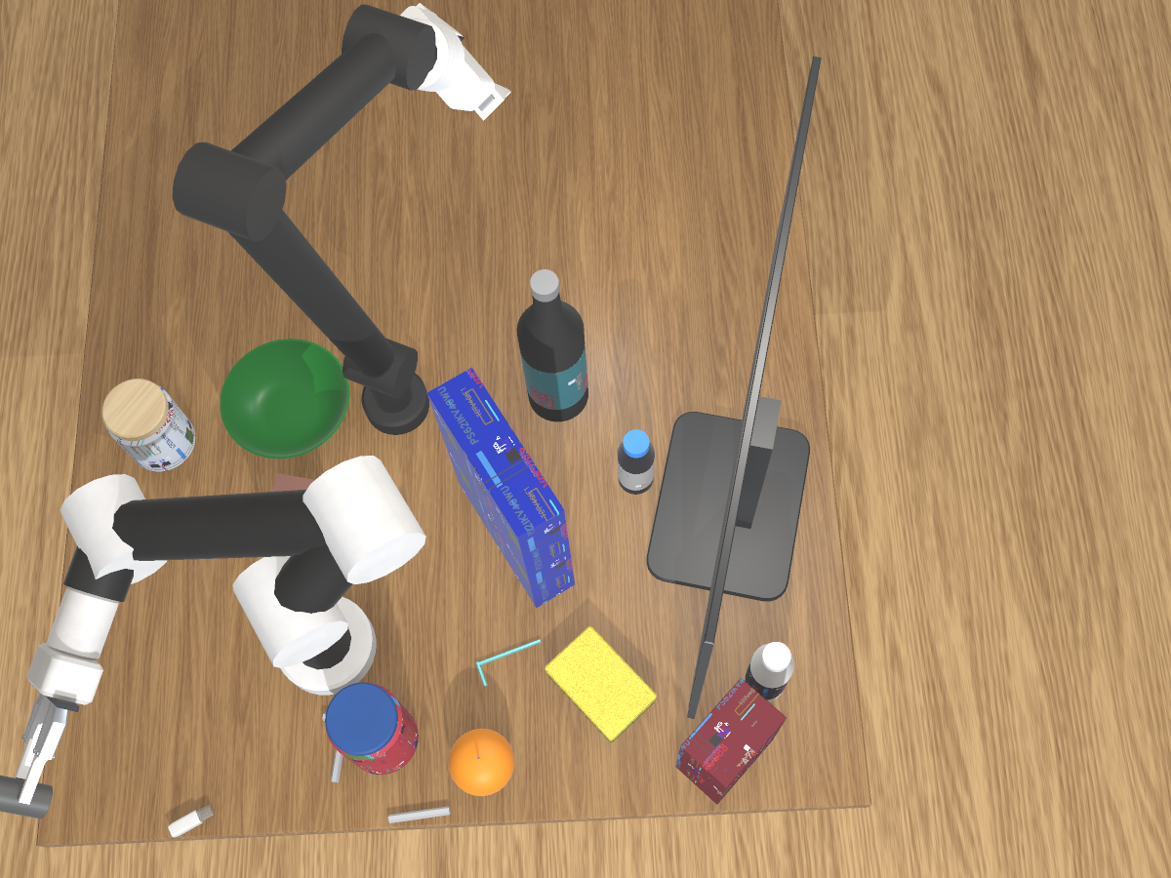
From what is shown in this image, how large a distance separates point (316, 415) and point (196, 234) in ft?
1.05

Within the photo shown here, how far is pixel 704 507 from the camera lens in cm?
164.4

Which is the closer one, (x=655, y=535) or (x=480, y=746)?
(x=480, y=746)

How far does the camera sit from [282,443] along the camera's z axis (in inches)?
66.70

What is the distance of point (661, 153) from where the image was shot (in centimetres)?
183.6

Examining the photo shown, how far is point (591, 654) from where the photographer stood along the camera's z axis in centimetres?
156.7

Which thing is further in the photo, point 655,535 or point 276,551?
point 655,535

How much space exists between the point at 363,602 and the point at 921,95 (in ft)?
6.13

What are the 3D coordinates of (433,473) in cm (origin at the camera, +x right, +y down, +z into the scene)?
(-18.7, 4.3, 168.1)

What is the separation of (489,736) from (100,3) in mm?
2265

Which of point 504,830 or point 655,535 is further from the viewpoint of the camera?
point 504,830

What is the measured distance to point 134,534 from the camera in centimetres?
143.8

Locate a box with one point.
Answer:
[504, 487]

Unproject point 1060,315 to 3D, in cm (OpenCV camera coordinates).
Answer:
(94.7, -24.6, 271.8)

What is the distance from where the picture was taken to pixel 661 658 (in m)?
1.59

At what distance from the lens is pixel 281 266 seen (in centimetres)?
120.6

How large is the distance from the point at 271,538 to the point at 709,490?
55.1cm

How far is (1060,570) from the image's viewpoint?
8.304 ft
